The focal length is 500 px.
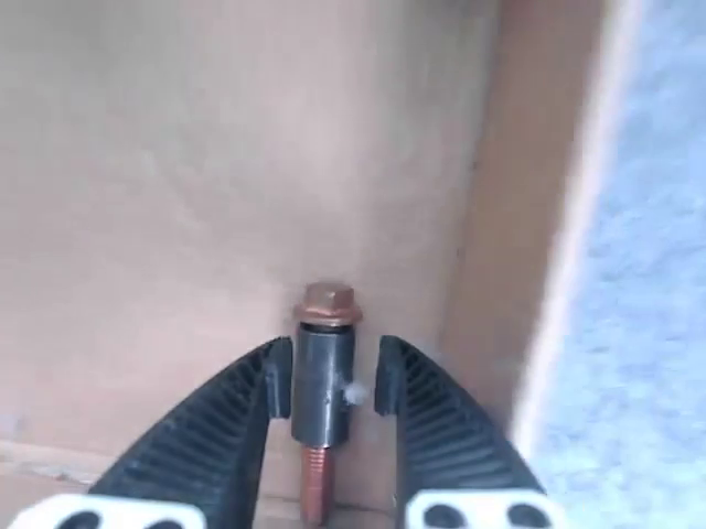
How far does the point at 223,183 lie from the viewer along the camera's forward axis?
0.525 feet

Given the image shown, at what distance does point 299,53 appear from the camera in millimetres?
155

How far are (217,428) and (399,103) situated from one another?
0.108 metres

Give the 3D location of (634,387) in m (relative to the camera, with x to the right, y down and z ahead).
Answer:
(0.093, 0.041, 0.161)

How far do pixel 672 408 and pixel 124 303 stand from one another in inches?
7.12

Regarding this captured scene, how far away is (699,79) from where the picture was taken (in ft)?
0.496

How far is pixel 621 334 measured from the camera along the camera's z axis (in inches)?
6.28

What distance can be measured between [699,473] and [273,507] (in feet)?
0.464

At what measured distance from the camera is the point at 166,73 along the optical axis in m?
0.157

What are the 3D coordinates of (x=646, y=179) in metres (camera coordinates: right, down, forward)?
(0.093, -0.024, 0.155)

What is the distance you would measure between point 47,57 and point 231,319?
0.330 feet

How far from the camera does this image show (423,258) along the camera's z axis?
0.159 metres

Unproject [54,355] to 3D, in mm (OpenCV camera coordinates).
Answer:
(-97, 32, 168)

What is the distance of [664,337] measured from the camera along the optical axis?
6.26 inches

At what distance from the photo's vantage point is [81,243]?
0.164 m

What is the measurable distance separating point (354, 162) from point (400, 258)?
0.034 m

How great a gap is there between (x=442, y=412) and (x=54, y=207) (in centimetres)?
13.9

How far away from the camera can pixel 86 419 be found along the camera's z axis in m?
0.169
